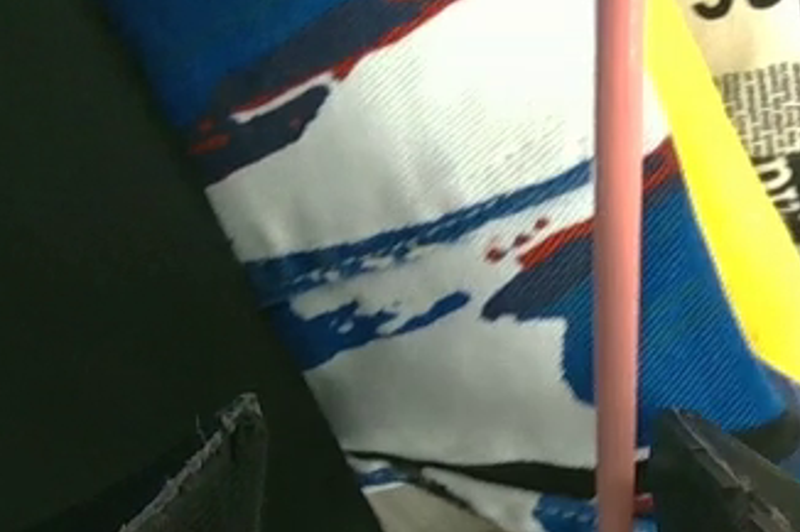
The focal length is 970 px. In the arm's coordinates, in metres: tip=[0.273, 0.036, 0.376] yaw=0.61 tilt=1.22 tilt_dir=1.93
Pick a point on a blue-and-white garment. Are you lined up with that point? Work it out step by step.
Blue-and-white garment: pixel (413, 158)
Going straight down, the gripper lands at: (359, 446)
Offset right in the picture ≈ -0.010 m, after correcting for the viewing angle (in raw pixels, the point is right of the landing spot)
Offset up in the picture ≈ 0.043 m
Picture right, in the arm's axes = (cos(yaw), sin(yaw)) = (cos(0.61), sin(0.61)) = (0.820, 0.573)
Picture up, in the arm's axes = (-sin(yaw), cos(yaw)) = (-0.573, 0.820)
Move = offset right · picture right + offset up · picture up = -0.010 · (0.820, 0.573) + 0.043 · (-0.573, 0.820) = (-0.033, 0.030) m
Target = tip + move = (0.273, 0.036) + (-0.033, 0.030) = (0.240, 0.066) m
Distance to move = √((-0.033)² + 0.030²) = 0.045 m
Lined up (within 0.02 m)? 0.045 ≥ 0.02, so no
